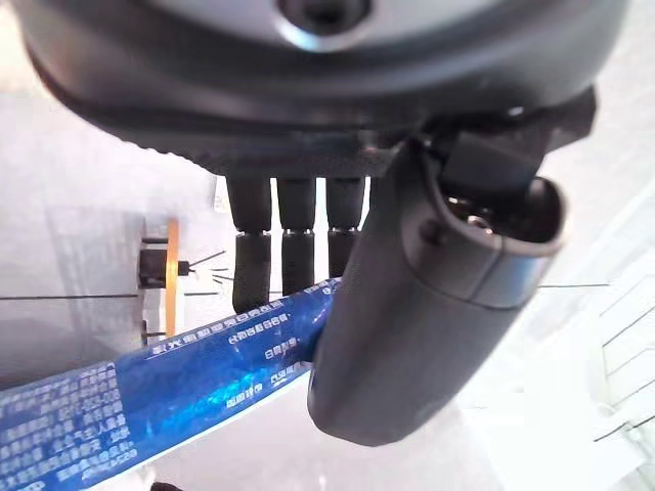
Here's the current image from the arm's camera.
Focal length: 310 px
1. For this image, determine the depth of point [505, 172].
Looks like 2.0 inches.
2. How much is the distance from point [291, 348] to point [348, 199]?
Best guess: 2.8 inches.
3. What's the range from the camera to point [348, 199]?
5.7 inches.
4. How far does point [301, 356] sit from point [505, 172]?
Around 3.8 inches, point to point.
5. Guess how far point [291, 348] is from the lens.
Point [291, 348] sits about 4.7 inches away.
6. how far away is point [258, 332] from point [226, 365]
Best guess: 0.6 inches.
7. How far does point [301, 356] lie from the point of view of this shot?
4.7 inches or so.
